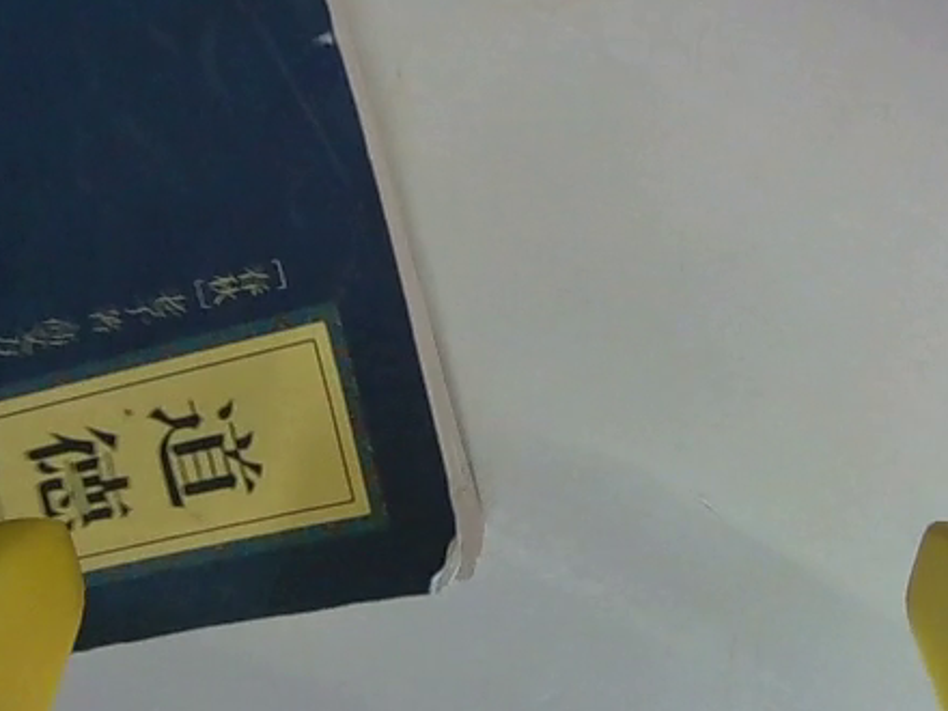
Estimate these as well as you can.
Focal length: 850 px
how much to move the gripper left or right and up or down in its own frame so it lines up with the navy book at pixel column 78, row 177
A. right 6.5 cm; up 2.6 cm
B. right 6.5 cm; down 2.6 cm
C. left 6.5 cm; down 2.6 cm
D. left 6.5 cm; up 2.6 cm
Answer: D.
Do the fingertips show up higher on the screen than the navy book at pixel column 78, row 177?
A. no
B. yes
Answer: A.
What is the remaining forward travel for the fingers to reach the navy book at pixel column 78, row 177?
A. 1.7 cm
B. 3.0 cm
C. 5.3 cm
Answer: C.
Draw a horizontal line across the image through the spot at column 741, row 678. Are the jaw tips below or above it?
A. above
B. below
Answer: A.
